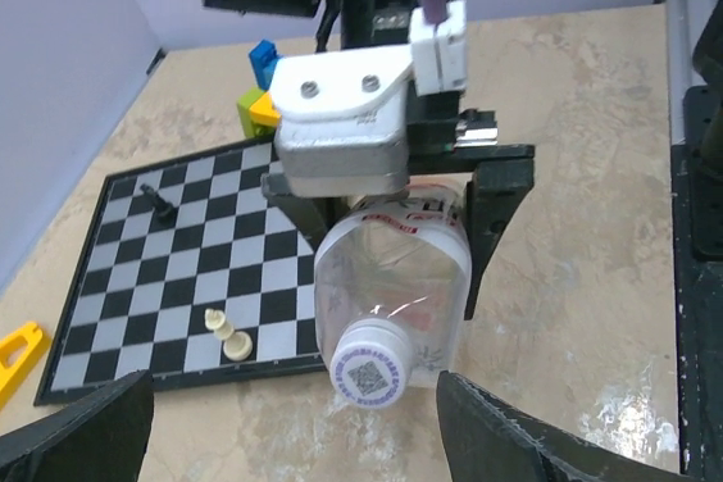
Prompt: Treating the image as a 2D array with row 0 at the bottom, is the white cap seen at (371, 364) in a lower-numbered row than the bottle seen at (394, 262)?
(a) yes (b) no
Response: a

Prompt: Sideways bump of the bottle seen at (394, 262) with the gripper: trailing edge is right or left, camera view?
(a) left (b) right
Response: a

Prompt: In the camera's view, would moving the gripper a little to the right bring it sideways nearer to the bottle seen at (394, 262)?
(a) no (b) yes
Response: b

